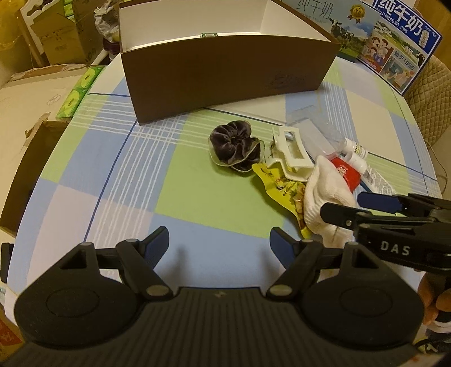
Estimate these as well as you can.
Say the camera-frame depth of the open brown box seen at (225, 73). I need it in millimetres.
Estimated at 258 mm.
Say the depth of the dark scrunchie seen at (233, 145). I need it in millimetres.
Estimated at 246 mm.
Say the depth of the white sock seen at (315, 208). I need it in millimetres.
Estimated at 215 mm.
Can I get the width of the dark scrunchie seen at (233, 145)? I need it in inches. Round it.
2 in wide.
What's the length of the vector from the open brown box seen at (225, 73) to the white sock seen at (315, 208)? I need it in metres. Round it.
roughly 0.20 m
